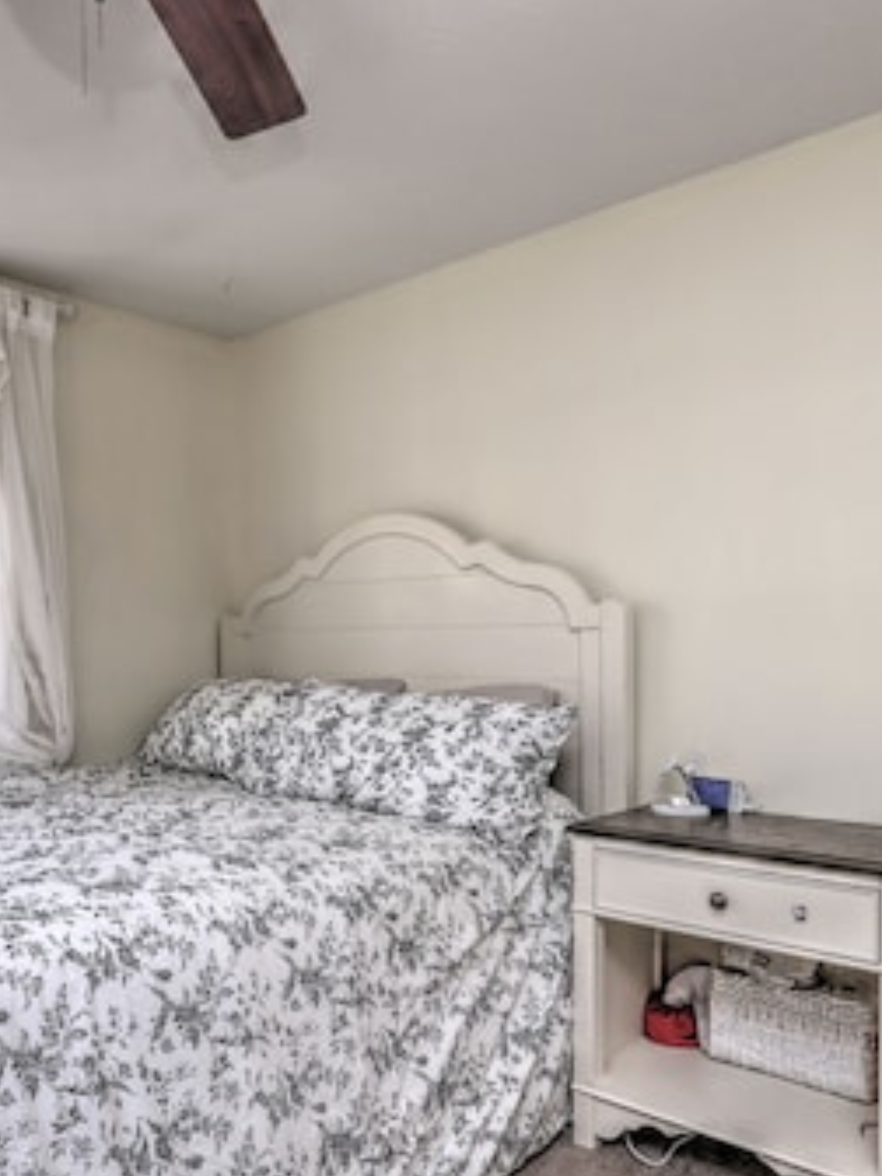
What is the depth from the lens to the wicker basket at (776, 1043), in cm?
210.5
